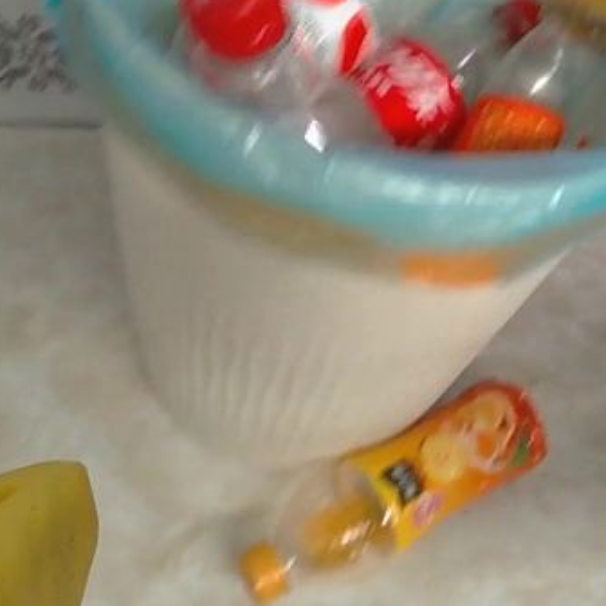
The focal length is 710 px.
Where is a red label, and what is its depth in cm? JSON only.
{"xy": [408, 83], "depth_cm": 34.3}
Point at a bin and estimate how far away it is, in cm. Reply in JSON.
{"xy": [316, 294], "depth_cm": 27.3}
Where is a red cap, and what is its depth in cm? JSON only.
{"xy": [231, 9], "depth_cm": 20.1}
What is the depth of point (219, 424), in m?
0.412
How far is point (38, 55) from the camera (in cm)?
54.1
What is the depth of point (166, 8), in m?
0.371
